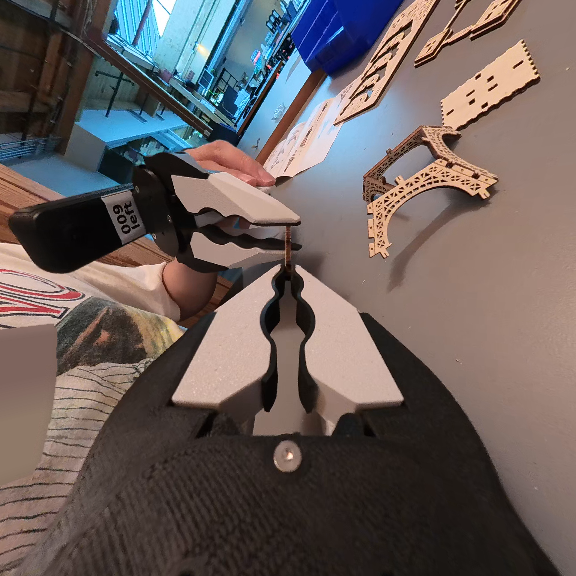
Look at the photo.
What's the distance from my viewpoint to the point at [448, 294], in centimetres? 11.9 centimetres
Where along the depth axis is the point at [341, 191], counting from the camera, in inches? 9.9 inches
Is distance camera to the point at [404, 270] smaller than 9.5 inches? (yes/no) Yes
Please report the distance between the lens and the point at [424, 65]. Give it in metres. 0.233 metres
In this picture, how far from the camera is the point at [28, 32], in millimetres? 3118 millimetres
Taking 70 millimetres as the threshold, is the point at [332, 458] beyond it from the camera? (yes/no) No
